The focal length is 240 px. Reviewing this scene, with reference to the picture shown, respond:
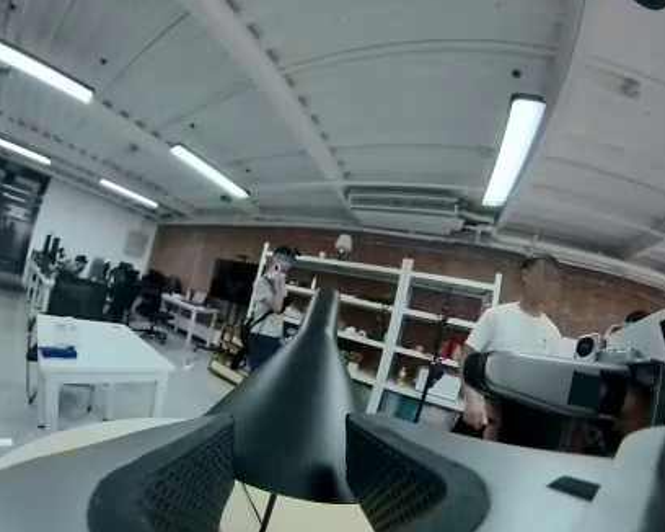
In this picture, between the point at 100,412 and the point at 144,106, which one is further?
the point at 144,106

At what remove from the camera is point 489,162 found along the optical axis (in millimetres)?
2125

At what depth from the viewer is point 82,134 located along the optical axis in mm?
2215

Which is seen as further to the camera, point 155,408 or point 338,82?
point 338,82

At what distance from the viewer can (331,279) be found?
141.97 inches

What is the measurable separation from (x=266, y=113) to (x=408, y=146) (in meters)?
1.35

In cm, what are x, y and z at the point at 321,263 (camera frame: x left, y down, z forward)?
(13.2, -3.4, 314.9)

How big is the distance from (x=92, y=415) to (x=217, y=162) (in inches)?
127.53

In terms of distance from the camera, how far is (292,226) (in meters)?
4.10

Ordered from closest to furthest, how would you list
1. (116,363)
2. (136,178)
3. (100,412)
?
(116,363) < (100,412) < (136,178)

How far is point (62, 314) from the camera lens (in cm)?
123.4

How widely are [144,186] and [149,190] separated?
0.383 feet

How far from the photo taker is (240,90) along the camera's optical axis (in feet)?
6.00

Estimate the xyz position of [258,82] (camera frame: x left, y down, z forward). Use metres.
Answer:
(0.479, -1.360, 1.550)

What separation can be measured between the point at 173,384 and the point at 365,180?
325.1 centimetres

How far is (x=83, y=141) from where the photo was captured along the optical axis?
2.37 metres

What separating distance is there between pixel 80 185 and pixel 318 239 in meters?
4.83

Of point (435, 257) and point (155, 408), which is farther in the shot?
point (435, 257)

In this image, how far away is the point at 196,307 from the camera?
141.39 inches

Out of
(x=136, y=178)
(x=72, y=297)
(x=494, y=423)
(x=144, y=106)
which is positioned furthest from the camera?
(x=136, y=178)

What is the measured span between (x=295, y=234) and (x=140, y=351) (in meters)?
3.24

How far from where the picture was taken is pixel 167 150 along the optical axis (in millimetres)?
2715

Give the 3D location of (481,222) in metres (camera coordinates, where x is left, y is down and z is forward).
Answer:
(-1.777, -0.536, 2.810)
